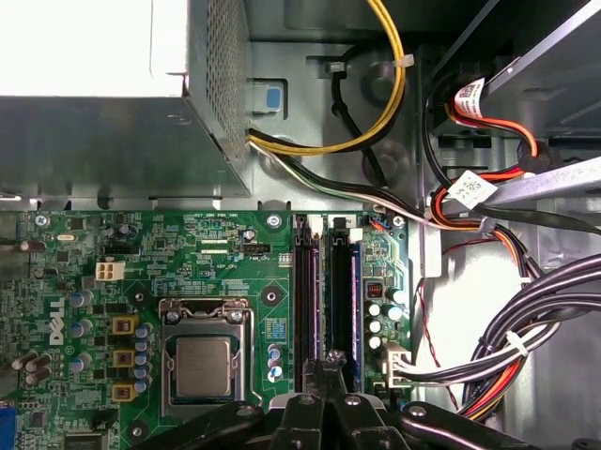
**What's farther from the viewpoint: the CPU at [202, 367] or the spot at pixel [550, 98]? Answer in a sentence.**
For the CPU at [202, 367] versus the spot at pixel [550, 98], the deeper object is the CPU at [202, 367].

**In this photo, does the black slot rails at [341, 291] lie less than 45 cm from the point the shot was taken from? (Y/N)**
Y

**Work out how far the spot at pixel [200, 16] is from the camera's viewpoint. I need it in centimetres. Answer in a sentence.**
Along the camera's viewing axis, the spot at pixel [200, 16] is 8.8 cm out.

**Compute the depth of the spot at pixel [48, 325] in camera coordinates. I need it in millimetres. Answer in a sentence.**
The estimated depth of the spot at pixel [48, 325] from the camera is 209 mm.

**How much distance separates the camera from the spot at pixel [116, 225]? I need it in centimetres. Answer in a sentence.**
The spot at pixel [116, 225] lies at roughly 21.3 cm from the camera.

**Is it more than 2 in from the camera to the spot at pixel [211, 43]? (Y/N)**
Y

